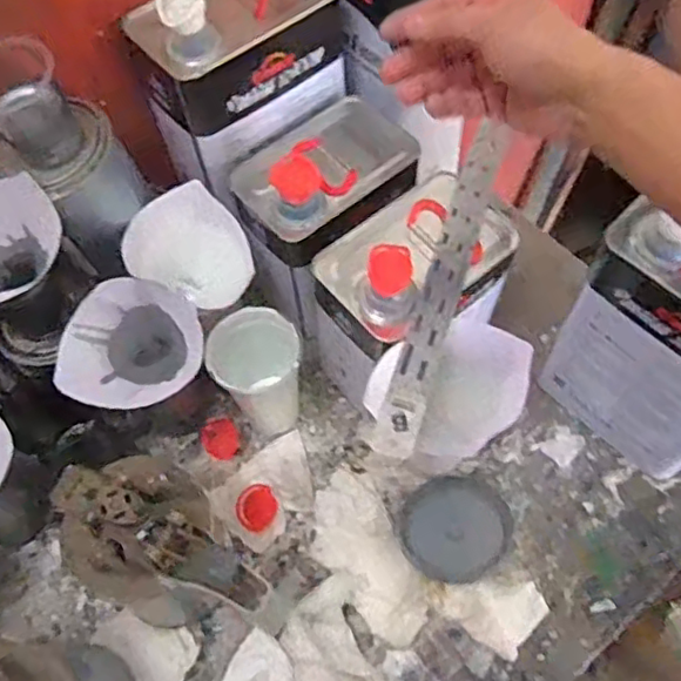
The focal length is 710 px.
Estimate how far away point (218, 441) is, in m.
0.722
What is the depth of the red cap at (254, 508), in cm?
68.8
